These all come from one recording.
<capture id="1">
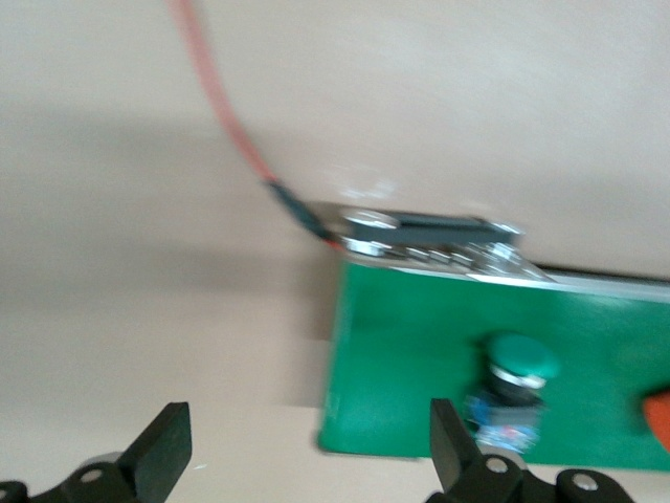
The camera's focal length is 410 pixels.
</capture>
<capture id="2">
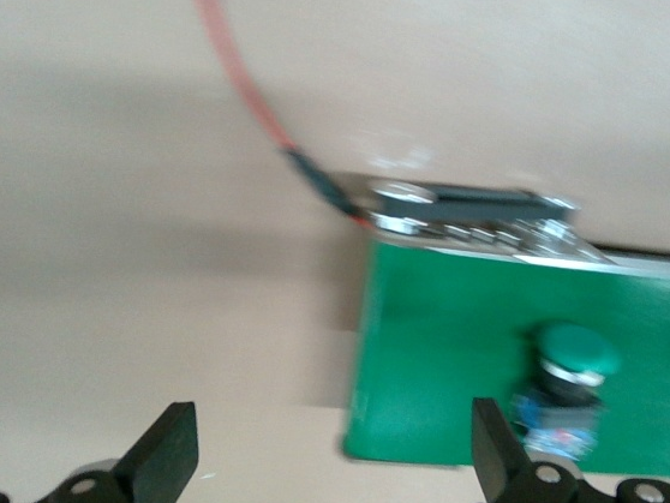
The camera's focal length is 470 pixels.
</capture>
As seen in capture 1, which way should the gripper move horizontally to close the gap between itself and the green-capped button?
right

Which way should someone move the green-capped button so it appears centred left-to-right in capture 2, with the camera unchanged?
left

